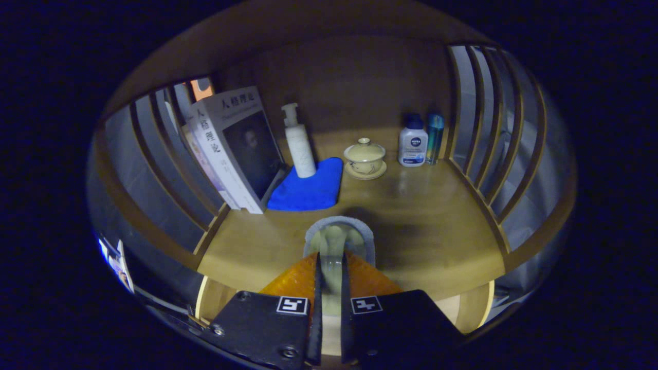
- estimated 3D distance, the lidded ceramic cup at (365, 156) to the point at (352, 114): 11.1 cm
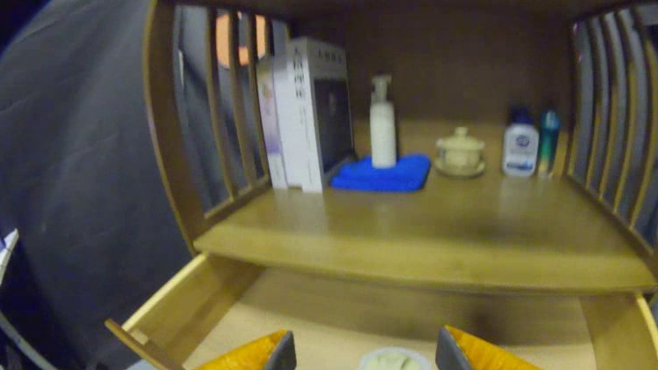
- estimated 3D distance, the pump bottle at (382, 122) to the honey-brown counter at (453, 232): 27.4 cm
